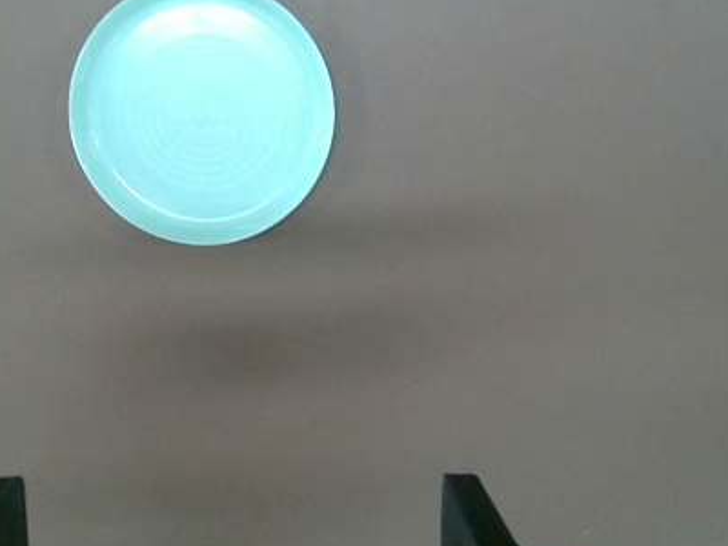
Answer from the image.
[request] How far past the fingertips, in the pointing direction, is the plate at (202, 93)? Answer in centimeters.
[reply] 34.7
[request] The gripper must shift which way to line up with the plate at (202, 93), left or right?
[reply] left
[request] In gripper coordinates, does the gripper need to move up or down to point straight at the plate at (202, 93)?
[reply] up
